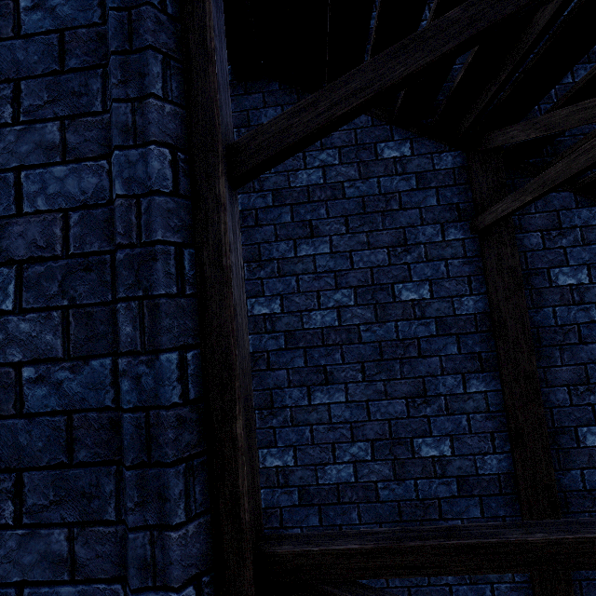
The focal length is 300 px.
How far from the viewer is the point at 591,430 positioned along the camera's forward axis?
109 inches

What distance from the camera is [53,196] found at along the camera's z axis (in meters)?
1.14

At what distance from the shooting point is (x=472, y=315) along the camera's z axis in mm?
2922

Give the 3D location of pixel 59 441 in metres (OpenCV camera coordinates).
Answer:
(-0.85, 0.51, 1.06)

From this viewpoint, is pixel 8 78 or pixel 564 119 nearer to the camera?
pixel 8 78

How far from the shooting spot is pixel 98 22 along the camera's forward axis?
1.19m

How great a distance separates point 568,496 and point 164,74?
14.1 ft

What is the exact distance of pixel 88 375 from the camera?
42.1 inches

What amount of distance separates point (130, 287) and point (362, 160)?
9.24 feet

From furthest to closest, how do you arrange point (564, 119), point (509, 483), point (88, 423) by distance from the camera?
point (509, 483) → point (564, 119) → point (88, 423)

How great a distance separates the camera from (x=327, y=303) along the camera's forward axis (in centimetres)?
303

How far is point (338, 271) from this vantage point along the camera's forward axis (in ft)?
10.0

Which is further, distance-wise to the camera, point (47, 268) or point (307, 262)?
point (307, 262)

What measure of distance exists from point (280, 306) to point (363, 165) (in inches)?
67.7

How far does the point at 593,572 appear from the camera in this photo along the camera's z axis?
2.66m

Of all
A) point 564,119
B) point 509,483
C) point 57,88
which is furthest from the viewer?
point 509,483

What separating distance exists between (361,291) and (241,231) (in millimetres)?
1403

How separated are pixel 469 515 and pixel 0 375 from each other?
3.61 m

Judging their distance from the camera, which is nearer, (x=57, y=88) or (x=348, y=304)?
(x=57, y=88)

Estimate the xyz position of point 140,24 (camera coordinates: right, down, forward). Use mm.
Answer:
(-602, -1042, 1136)

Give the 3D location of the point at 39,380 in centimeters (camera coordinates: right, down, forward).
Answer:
(-94, 30, 108)

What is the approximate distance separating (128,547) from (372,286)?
2.59 m

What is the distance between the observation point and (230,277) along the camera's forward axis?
111cm
